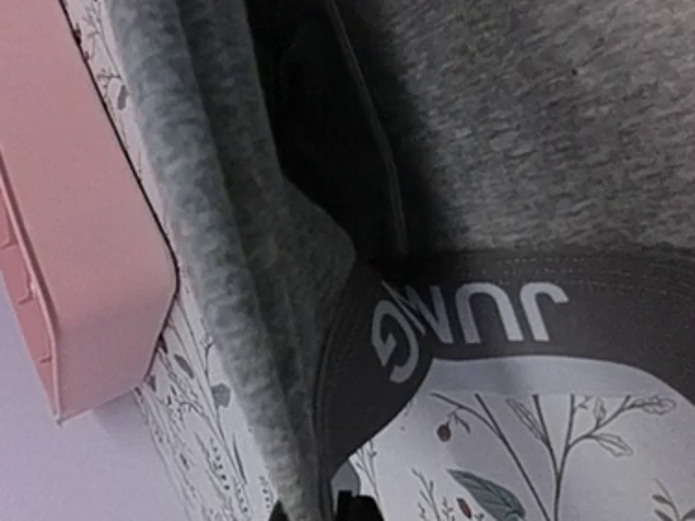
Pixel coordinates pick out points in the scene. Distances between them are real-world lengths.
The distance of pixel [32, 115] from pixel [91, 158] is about 4.9 centimeters.
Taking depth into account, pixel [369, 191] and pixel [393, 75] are 3.5 centimeters apart.
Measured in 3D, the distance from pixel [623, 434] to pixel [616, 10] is 10.1 centimeters.
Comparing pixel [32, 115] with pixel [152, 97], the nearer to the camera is pixel [152, 97].
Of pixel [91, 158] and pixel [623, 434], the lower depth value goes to pixel [623, 434].
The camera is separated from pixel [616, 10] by 11.0 centimeters.
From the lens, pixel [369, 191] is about 17.9 centimeters away.
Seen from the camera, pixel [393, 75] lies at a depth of 15.9 centimeters.
